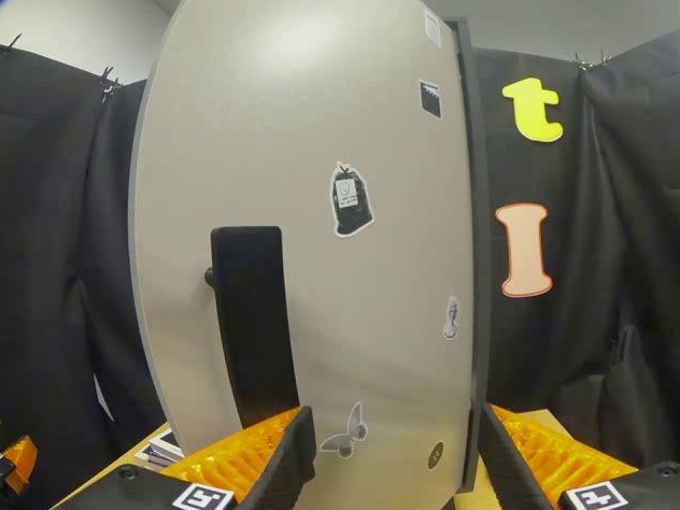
From where this photo was taken, how far away is pixel column 646, row 415 (metres)? Format: JSON Answer: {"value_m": 0.551}
From the camera's point of view, is pixel column 509, row 103 more than 0.5 m away? Format: JSON Answer: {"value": true}
From where this photo was taken, how far away is pixel column 515, row 81 (metres)? Format: JSON Answer: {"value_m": 0.901}
Pixel column 649, row 196 and pixel column 591, row 137: how much farther off is the second one (metres)? Format: JSON Answer: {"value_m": 0.208}
From where this photo was taken, how far away is pixel column 530, row 160 (metres)? Format: JSON Answer: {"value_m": 0.883}
Can you tell how far pixel column 562, row 117 is from the camera (metres)? Format: JSON Answer: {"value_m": 0.869}
